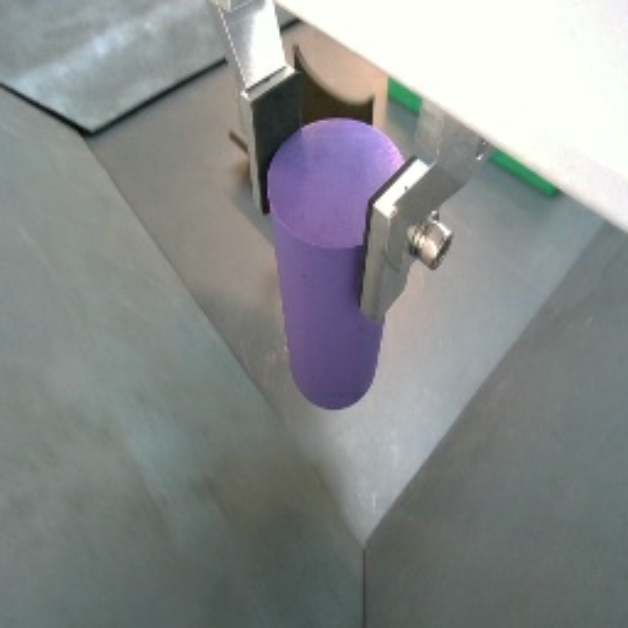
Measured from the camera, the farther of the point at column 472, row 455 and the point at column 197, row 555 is the point at column 472, row 455.
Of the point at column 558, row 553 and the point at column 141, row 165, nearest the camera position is the point at column 558, row 553.
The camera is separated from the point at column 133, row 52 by 52.3cm.
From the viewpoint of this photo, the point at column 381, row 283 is 11.8cm away.
